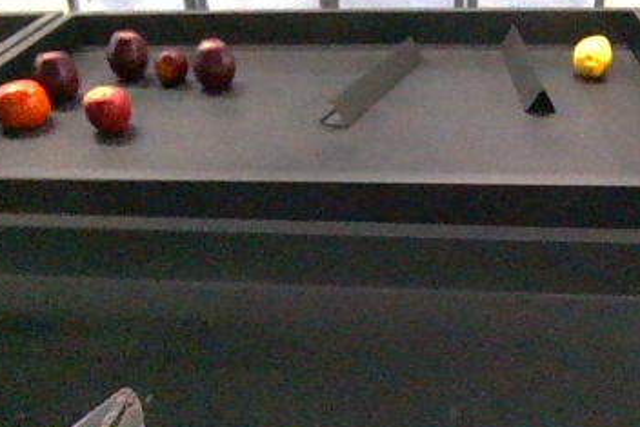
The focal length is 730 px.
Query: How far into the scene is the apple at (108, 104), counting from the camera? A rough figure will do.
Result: 1.2 meters
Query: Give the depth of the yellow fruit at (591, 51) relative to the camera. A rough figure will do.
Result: 1.3 meters
